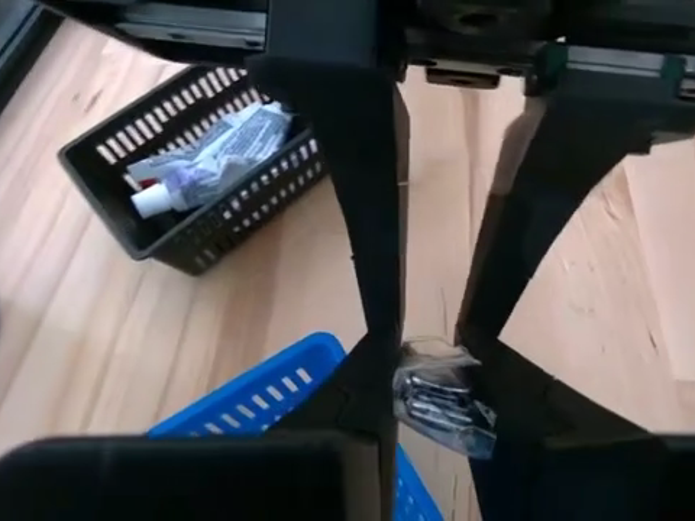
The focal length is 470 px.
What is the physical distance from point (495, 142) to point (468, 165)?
26mm

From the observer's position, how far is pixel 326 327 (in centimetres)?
25.6

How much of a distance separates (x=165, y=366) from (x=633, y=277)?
0.842ft

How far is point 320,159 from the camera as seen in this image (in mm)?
290

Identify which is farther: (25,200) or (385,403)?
(25,200)

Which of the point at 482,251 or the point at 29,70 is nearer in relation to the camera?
the point at 482,251

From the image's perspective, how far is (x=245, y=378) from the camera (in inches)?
7.47

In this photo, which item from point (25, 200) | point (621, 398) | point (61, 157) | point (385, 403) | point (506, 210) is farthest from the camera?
point (25, 200)

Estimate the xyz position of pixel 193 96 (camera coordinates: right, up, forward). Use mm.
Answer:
(-101, 108, 318)

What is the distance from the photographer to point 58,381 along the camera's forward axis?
0.897 feet

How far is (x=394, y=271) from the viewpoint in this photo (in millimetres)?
110

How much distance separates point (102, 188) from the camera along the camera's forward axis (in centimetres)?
29.1

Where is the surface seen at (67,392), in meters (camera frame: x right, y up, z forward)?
(-0.154, -0.073, 0.269)

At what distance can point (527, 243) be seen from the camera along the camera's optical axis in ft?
0.34

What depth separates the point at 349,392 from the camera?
0.233ft

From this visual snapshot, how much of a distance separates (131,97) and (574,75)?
0.40 metres

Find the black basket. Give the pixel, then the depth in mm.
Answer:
(230, 196), 254 mm

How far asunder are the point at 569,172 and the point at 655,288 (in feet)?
0.59
